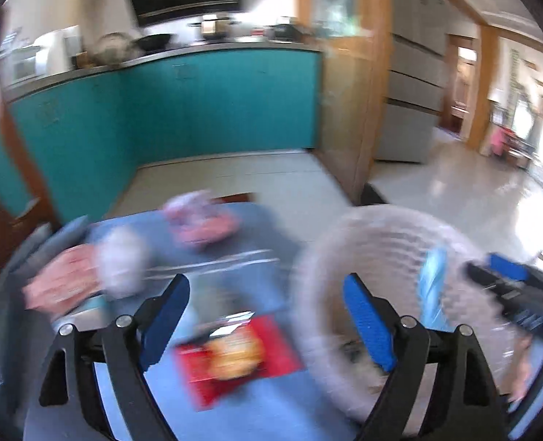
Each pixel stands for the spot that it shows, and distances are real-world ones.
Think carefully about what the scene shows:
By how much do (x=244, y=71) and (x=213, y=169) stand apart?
658 mm

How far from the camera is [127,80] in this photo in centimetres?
97.7

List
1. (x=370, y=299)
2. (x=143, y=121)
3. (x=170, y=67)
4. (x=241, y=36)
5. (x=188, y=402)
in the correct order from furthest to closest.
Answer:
(x=241, y=36)
(x=143, y=121)
(x=170, y=67)
(x=188, y=402)
(x=370, y=299)

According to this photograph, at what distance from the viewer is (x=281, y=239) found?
0.295 m

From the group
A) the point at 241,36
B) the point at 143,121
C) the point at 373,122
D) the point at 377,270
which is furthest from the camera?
the point at 241,36

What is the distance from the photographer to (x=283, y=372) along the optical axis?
0.441ft

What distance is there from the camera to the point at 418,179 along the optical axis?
4.615 ft

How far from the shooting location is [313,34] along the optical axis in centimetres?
115.4

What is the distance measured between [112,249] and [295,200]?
99.6 centimetres

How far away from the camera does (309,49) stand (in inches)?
42.87

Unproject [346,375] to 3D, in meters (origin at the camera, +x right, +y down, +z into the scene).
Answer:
(0.051, 0.104, 0.118)

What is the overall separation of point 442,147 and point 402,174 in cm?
158.4

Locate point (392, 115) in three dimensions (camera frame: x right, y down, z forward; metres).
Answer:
(0.855, -0.730, 1.278)

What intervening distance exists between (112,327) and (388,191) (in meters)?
1.420

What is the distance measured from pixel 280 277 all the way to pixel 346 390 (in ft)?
0.463

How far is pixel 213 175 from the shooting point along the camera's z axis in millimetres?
1302

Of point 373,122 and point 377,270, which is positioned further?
point 373,122

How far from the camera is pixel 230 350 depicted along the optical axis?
0.482ft

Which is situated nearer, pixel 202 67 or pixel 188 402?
pixel 188 402

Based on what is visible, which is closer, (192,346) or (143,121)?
(192,346)

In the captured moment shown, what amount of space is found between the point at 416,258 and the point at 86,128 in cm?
125.0

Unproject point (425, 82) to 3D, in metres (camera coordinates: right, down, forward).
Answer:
(1.145, -1.000, 1.119)

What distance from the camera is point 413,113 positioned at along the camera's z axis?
127.6 cm
